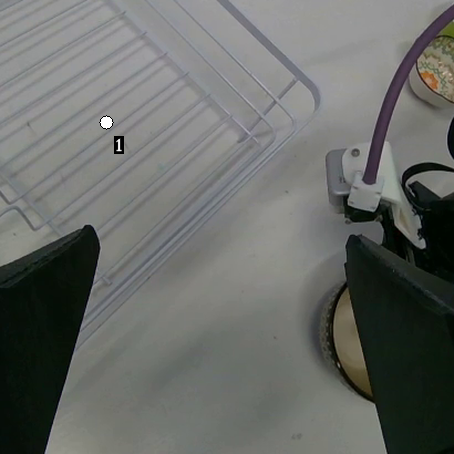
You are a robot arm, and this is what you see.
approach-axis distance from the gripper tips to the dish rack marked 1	0.226 m
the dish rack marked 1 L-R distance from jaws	Left 0.120 m
